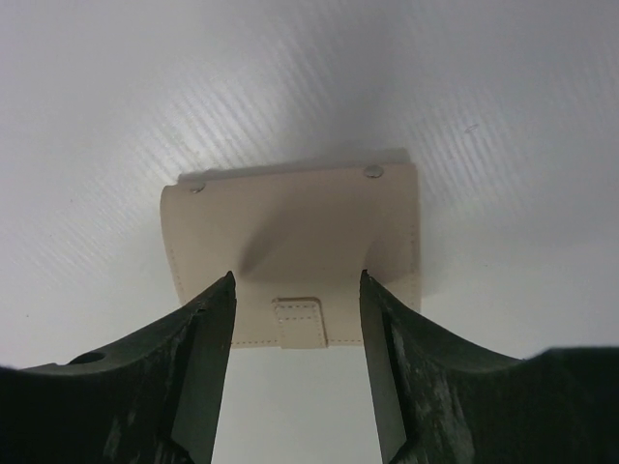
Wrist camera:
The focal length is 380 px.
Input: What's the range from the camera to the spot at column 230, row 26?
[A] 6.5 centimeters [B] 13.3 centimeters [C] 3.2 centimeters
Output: B
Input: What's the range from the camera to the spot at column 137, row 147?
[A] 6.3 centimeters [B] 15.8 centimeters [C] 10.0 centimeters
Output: B
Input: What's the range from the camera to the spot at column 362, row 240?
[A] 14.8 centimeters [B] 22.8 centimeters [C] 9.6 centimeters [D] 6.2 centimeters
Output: A
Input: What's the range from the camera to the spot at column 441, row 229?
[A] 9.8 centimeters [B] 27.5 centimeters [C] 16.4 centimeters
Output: C
